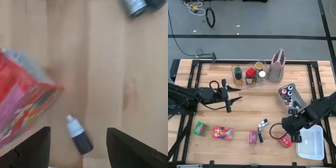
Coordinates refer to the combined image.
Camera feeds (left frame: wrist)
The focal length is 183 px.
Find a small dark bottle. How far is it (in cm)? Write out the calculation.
Location: (79, 135)
Opposite edges: (68, 116), (88, 152)
Size in the image = √((88 − 68)² + (152 − 116)²) = 41 px
True size ≈ 5.0 cm
Distance = focal length × true size ÷ size in the image = 183 × 5.0 ÷ 41 = 22.3 cm
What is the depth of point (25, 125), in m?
0.17
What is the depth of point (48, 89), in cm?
15.8
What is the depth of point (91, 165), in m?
0.23
